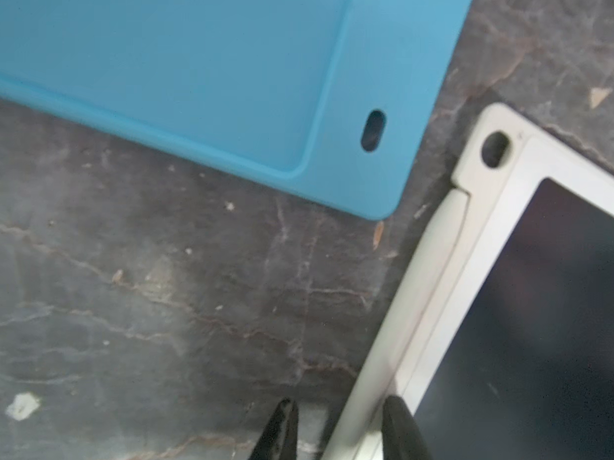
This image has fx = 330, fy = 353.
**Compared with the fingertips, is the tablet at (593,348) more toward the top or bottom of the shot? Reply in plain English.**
The tablet at (593,348) is closer to the top edge than the fingertips.

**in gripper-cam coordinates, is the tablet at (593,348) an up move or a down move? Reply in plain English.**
In my own camera frame, to point at the tablet at (593,348) I have to go up.

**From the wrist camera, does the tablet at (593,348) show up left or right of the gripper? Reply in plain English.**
The tablet at (593,348) lies to the gripper's right.

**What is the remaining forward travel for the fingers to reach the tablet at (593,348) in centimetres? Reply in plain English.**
Measured along the approach axis, the fingertips are short of the tablet at (593,348) by 1.0 centimetres.

